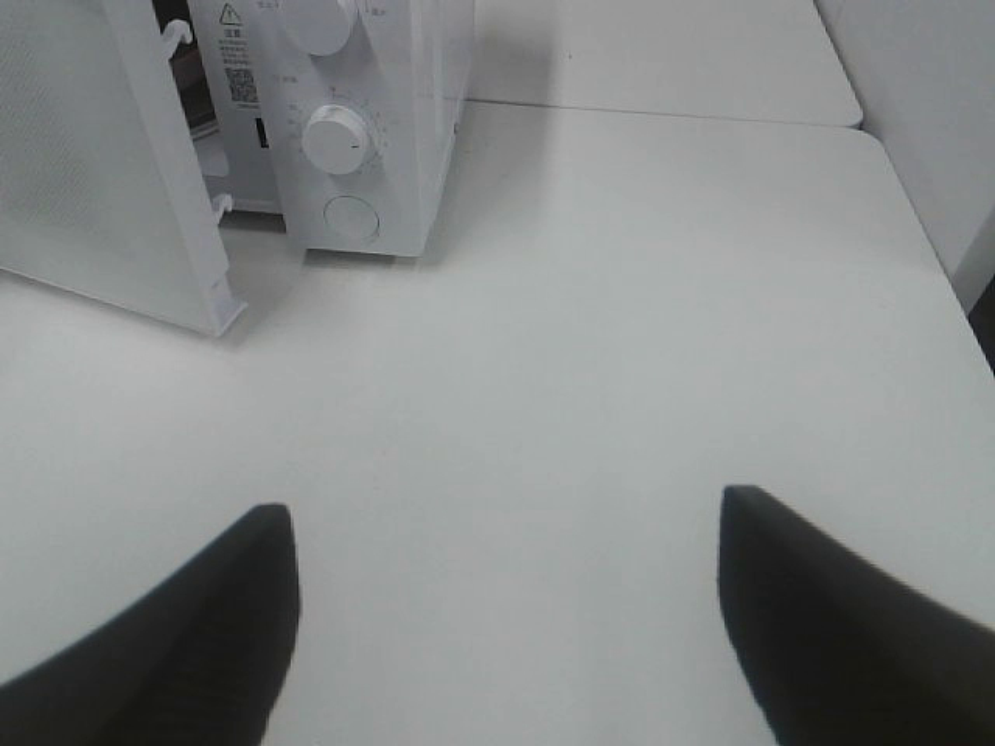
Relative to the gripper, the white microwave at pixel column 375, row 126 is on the left.
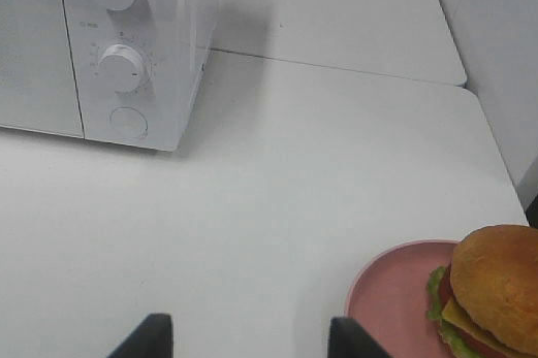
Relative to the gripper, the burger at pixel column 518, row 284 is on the right.
